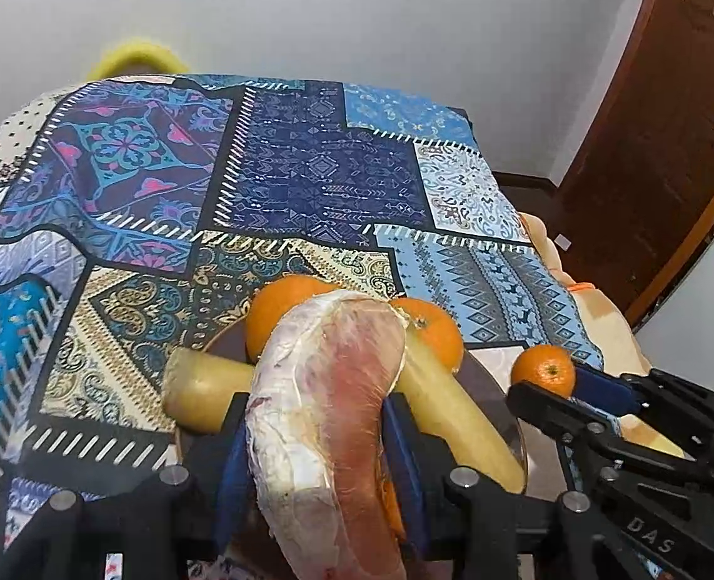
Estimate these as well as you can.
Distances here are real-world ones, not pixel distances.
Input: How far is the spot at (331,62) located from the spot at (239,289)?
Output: 1144 millimetres
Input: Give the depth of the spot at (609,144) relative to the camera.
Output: 1607 millimetres
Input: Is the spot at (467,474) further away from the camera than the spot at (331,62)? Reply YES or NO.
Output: NO
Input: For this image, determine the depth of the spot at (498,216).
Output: 417 millimetres
